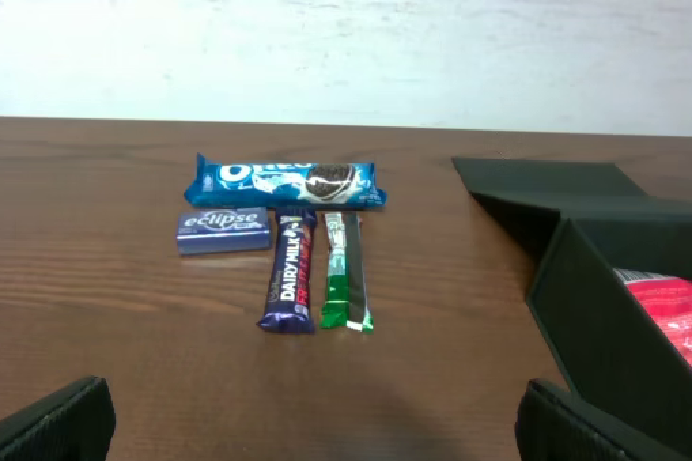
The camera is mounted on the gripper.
Ignoring left-right and up-down, how far ahead of the fingers along the tool axis is the blue Oreo pack at (x=333, y=185)? Reply in plain English. Answer: About 321 millimetres.
distance left right from fingers to the blue Oreo pack at (x=333, y=185)? Reply in plain English. Answer: Estimate: 20 millimetres right.
